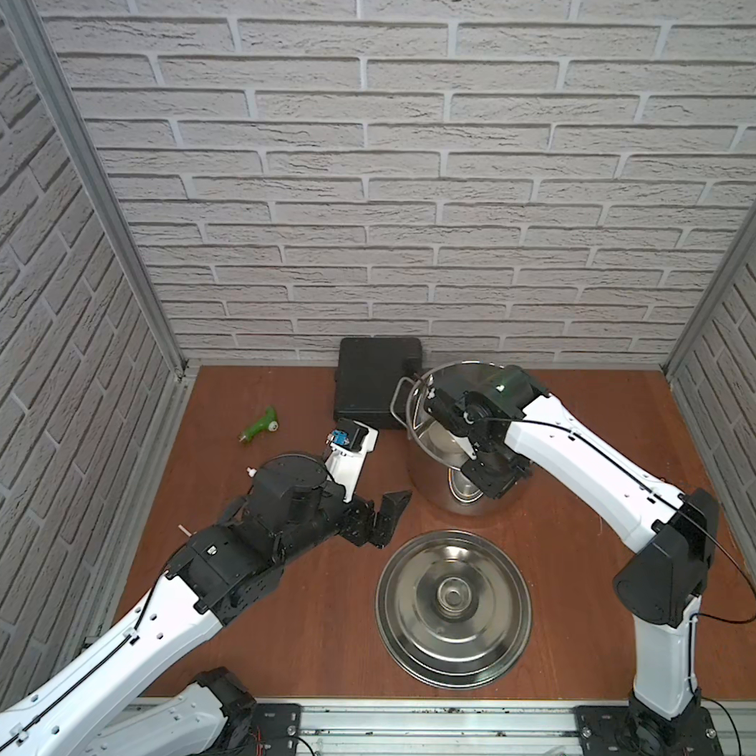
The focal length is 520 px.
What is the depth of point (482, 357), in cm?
124.6
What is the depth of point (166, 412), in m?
1.195
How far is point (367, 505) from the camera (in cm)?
59.9
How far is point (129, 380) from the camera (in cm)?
106.0
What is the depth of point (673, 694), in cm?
61.7
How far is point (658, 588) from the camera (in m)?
0.497
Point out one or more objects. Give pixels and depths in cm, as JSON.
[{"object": "stainless steel pot lid", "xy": [454, 606], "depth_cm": 85.8}, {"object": "aluminium front rail", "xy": [369, 737], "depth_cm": 76.6}, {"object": "black plastic tool case", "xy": [369, 369], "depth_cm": 116.0}, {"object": "green plastic tap fitting", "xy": [268, 421], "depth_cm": 109.3}]
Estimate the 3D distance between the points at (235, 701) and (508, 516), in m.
0.557
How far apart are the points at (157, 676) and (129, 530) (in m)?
0.600
